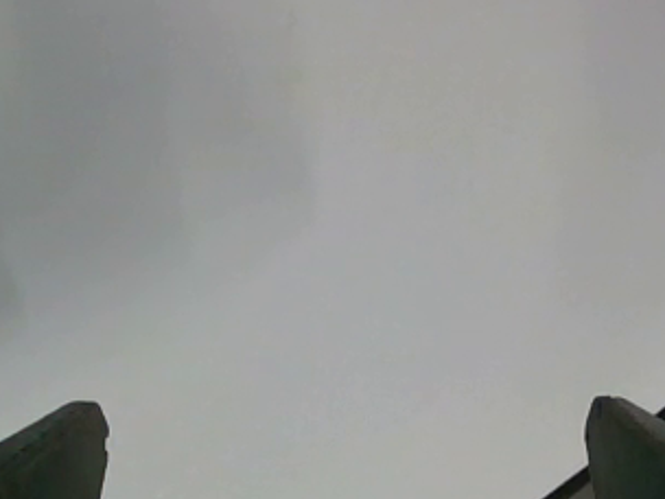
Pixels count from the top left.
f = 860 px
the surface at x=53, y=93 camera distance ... 15.3 centimeters
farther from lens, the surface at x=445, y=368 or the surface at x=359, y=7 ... The surface at x=445, y=368
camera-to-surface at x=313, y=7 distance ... 18.1 centimeters
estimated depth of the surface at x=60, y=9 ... 14.8 centimeters
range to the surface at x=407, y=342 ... 25.0 centimeters
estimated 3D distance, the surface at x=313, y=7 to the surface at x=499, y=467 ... 20.7 centimeters
